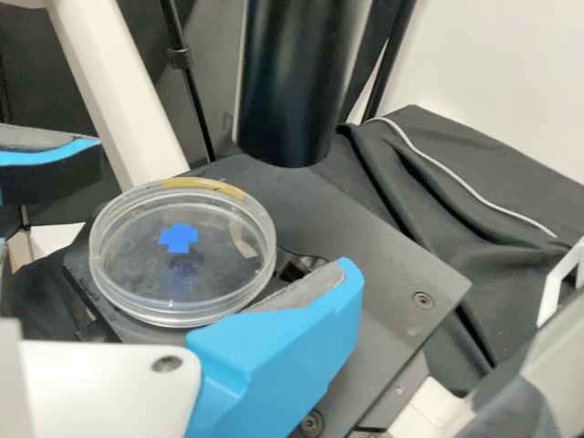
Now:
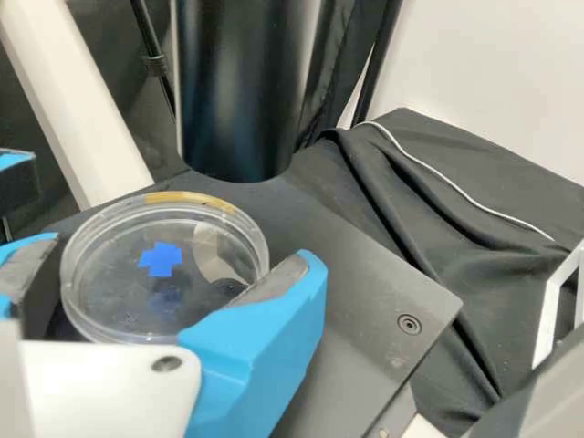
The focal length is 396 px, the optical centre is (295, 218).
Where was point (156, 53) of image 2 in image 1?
[181, 46]
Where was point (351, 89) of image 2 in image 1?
[363, 85]
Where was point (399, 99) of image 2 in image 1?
[409, 96]
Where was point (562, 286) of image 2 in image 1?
[563, 280]
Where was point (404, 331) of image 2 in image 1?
[419, 306]
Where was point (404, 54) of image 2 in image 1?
[416, 52]
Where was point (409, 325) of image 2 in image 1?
[423, 301]
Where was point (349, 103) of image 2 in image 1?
[360, 99]
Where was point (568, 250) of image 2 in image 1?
[569, 246]
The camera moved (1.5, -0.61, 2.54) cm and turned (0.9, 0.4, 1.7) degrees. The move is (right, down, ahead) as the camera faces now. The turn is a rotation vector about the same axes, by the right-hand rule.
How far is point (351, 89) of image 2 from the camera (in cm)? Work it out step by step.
Match in image 1: (363, 85)
Lens distortion: small
Corrected for the turn = (363, 85) rotated by (-0.9, -0.4, -1.7) degrees = (356, 90)
Parallax in x = 356 - 351 = 5 px, too small to triangulate
Depth by eye ≈ 101.9 cm
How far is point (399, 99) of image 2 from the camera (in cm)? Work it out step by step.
Match in image 1: (409, 96)
Lens distortion: small
Corrected for the turn = (409, 96) rotated by (-0.9, -0.4, -1.7) degrees = (402, 100)
Parallax in x = 402 - 399 = 3 px, too small to triangulate
Depth by eye ≈ 94.6 cm
